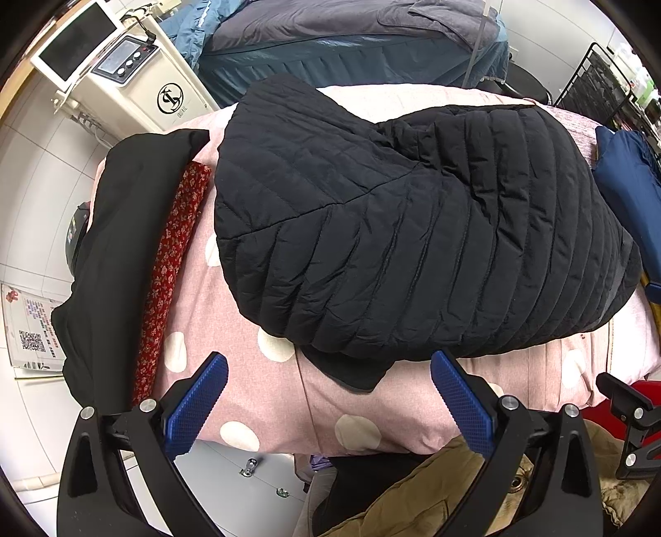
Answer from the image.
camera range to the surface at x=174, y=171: 28 cm
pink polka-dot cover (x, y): x=288, y=405
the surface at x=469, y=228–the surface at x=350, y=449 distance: 31 cm
